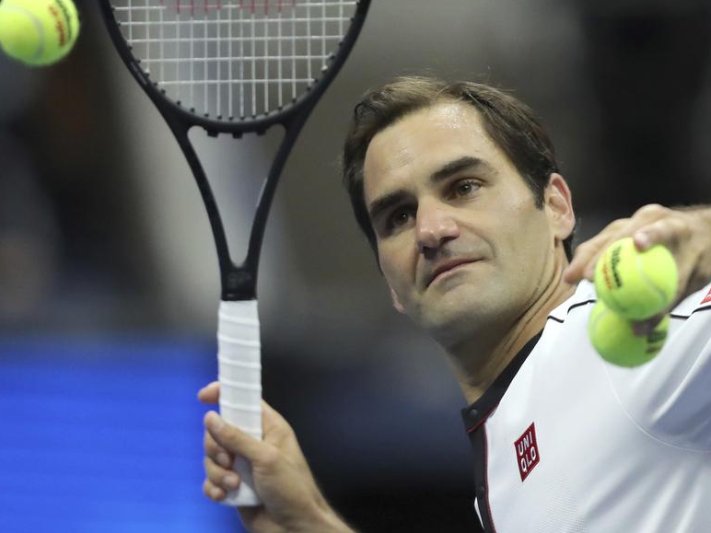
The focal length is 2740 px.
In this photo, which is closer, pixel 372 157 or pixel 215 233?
pixel 215 233

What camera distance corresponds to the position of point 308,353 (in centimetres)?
1006

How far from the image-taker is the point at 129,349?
10.0m

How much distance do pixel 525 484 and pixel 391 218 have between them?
135 centimetres

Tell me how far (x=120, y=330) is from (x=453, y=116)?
3.11m

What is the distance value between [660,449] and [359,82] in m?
6.04

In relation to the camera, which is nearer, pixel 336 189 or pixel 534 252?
pixel 534 252

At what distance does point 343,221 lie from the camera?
10.9m

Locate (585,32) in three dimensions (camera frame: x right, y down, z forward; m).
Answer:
(0.91, -0.93, 10.85)

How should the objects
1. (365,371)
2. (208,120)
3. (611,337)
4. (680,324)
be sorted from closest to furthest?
(611,337) → (680,324) → (208,120) → (365,371)

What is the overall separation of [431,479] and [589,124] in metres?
1.68

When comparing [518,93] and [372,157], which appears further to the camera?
[518,93]

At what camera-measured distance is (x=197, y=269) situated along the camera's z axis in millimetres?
10423

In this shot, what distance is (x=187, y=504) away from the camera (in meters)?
9.79

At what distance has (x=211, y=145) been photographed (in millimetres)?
10525

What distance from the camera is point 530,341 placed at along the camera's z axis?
21.5 ft

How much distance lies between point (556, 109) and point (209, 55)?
2.29 metres

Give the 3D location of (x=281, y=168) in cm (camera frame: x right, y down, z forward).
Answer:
(-17, -23, 644)

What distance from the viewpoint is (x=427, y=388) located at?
10.2 meters

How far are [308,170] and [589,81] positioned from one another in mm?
1200

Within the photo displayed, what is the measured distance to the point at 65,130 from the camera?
35.6ft

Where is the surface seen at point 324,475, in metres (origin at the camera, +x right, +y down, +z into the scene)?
(-0.11, 0.76, 9.93)

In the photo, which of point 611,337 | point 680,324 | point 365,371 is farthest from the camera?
point 365,371
